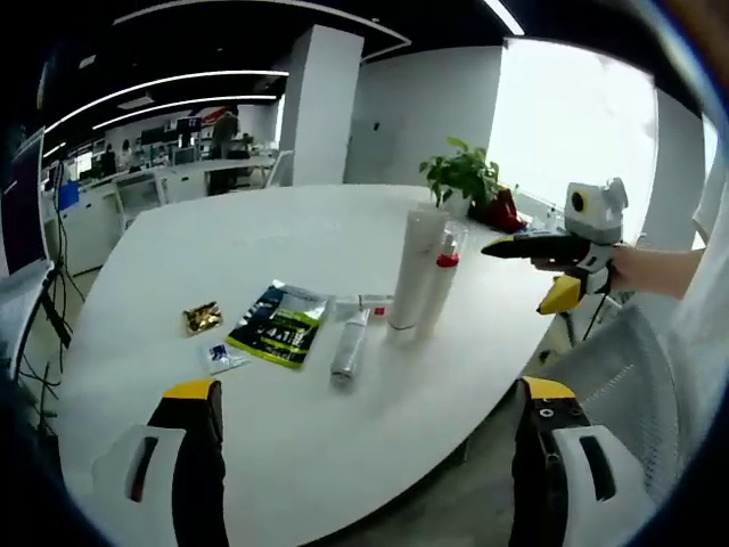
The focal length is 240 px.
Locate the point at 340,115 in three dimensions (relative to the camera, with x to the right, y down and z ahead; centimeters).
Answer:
(-36.8, -197.9, 255.6)

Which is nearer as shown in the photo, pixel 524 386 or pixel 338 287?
pixel 524 386

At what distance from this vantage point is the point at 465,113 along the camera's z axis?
2.111m

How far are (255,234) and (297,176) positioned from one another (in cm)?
241.6

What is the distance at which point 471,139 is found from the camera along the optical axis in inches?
85.82

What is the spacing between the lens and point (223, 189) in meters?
2.772

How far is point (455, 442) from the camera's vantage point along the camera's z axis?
204 millimetres

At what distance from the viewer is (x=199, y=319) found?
0.301 meters

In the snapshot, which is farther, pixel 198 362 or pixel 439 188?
pixel 439 188

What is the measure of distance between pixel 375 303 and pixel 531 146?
244.3cm

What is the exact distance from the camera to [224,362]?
253mm

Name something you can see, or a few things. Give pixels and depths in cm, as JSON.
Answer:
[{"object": "table", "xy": [170, 252], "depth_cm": 44.8}]

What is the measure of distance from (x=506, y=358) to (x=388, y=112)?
11.482 ft

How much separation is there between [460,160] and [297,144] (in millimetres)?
2244

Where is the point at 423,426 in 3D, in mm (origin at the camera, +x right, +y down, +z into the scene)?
(59, 170, 222)

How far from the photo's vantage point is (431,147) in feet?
8.474

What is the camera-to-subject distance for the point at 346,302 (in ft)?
1.193

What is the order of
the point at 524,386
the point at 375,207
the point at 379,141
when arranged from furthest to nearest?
the point at 379,141
the point at 375,207
the point at 524,386
